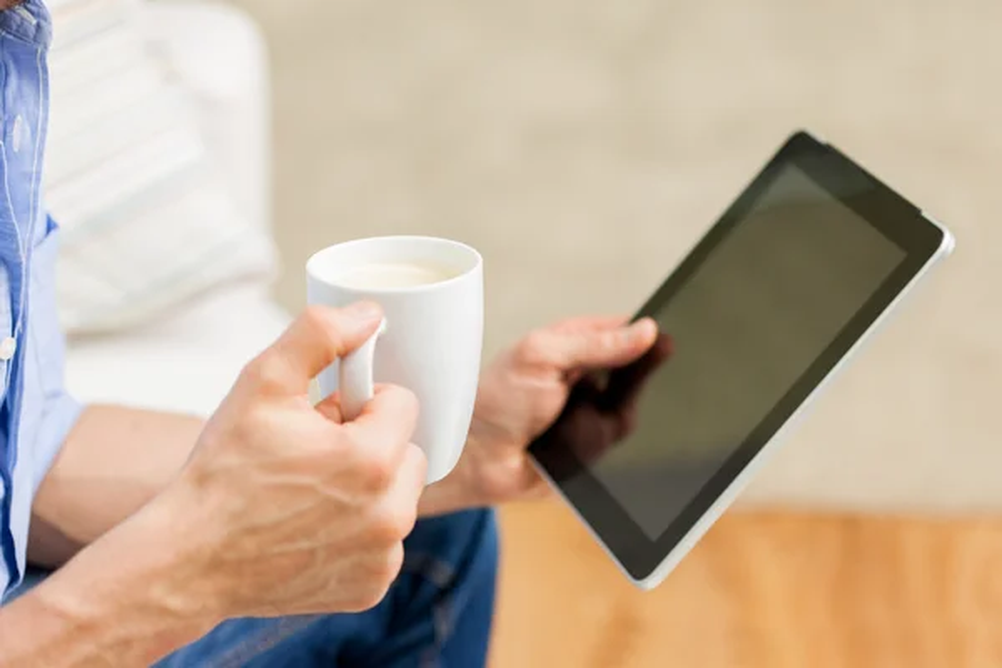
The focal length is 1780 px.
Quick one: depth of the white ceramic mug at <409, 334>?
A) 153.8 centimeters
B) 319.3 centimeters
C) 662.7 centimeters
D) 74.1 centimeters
D

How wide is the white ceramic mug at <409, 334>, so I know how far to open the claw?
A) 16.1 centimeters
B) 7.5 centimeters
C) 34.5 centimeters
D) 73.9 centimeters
B

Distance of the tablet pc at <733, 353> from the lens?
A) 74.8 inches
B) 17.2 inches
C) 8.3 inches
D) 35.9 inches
D

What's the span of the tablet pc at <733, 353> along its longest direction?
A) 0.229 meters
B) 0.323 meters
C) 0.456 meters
A

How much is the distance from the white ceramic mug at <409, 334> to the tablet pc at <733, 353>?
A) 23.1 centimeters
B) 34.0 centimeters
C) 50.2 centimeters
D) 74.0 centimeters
A

